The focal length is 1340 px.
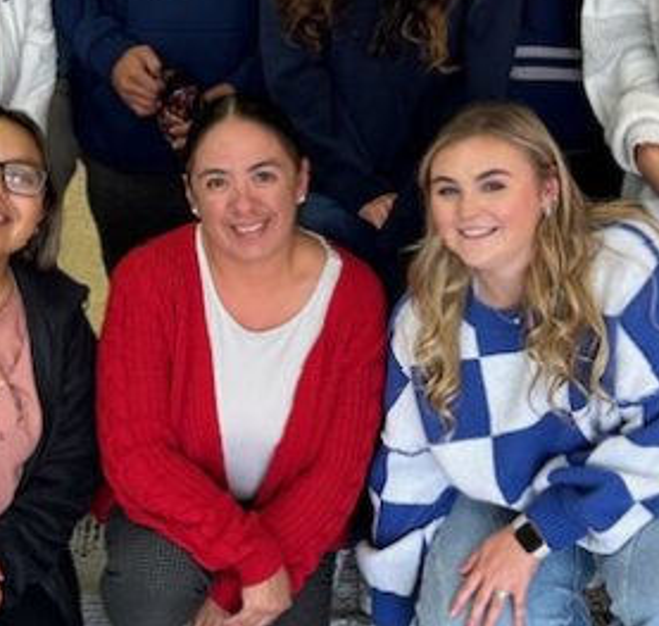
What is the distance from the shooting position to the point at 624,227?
1801 millimetres

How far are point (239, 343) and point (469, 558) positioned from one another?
1.43 feet

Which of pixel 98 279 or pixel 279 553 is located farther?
pixel 98 279

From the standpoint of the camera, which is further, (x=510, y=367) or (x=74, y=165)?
(x=74, y=165)

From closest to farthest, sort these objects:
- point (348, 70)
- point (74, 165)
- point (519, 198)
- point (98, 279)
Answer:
point (519, 198) → point (348, 70) → point (74, 165) → point (98, 279)

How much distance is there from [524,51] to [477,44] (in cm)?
14

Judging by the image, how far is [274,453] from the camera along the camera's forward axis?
6.43 ft

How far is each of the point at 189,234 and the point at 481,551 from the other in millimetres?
605

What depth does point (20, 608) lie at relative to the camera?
6.26 ft

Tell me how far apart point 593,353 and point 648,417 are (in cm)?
11

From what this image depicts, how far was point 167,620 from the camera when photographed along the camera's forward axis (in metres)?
1.91

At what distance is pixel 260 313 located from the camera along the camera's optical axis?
1910 mm

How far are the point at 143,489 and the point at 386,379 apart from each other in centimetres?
37

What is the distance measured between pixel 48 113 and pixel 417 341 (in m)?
0.89

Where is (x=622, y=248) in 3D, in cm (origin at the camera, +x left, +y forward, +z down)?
(-39, 178, -9)

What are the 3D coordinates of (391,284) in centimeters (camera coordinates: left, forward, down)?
(-10, 215, -5)

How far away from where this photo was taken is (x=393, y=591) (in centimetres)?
194

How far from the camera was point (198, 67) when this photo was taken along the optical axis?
2161 millimetres

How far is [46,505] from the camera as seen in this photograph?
6.25ft

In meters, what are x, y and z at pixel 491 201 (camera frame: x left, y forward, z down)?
(-0.21, 1.71, -0.14)

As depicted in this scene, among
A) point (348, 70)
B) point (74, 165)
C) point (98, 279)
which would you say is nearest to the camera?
point (348, 70)

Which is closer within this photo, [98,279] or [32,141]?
[32,141]

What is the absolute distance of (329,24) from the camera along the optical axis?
1.99 m
